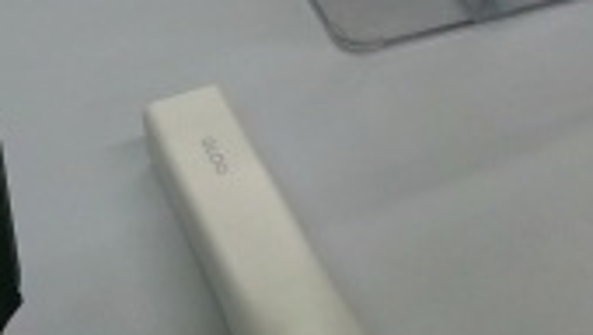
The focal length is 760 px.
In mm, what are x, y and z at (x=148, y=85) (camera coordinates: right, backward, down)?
(-40, -205, -22)

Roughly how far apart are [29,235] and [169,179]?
35 millimetres

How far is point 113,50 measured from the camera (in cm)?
21.2

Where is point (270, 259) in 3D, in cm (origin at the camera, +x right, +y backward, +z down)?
(-0.5, -15.0, 1.8)

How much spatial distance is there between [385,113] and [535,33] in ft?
0.193

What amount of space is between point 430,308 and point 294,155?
52 mm

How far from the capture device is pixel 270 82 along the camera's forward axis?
8.20 inches

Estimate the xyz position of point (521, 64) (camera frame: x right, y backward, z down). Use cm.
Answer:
(6.4, -21.9, -2.9)

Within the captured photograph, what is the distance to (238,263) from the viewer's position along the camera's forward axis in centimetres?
15.1

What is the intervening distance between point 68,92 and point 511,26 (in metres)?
0.130

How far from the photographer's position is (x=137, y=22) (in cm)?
22.0

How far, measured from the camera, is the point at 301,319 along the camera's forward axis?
0.141 m

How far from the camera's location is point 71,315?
6.40 inches

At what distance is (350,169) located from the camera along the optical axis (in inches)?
7.55

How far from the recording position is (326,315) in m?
0.142

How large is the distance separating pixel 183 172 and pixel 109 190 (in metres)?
0.029

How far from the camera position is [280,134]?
7.76 inches
